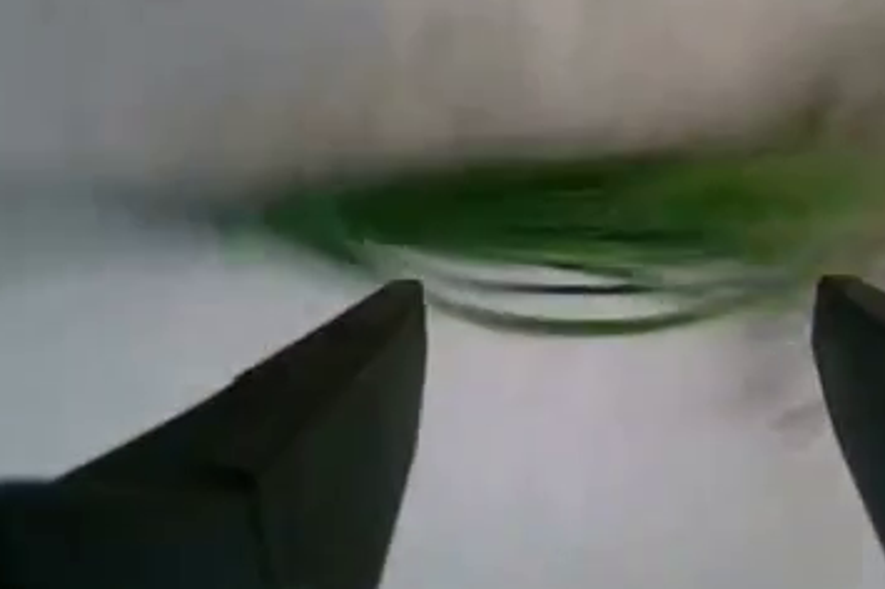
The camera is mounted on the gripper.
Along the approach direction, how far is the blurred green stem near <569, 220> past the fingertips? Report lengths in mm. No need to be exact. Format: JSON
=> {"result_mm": 76}
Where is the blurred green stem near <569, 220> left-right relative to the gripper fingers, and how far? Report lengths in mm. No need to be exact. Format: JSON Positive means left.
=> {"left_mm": 4}
